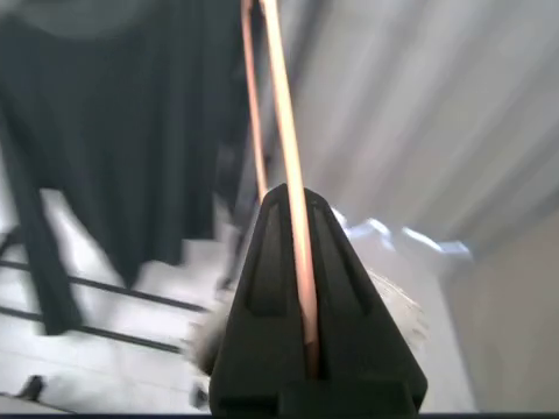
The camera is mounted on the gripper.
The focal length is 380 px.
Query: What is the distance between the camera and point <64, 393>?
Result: About 0.95 meters from the camera.
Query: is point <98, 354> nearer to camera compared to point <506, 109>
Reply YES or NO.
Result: YES
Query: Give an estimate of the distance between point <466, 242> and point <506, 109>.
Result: They're about 0.67 meters apart.
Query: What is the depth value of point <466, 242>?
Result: Approximately 1.69 meters.
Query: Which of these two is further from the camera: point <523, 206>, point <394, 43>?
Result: The farther one is point <523, 206>.
